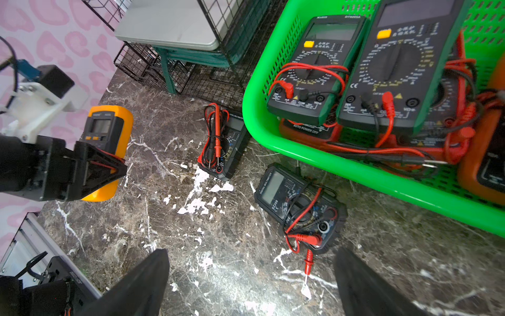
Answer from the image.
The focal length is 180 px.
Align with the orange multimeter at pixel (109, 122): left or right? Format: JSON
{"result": "left"}

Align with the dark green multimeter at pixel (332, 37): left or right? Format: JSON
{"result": "right"}

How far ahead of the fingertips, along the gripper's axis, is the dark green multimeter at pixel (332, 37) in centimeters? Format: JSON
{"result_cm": 22.6}

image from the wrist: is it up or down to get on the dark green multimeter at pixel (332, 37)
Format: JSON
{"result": "up"}

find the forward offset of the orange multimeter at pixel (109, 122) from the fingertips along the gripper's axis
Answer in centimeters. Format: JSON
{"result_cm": 19.5}

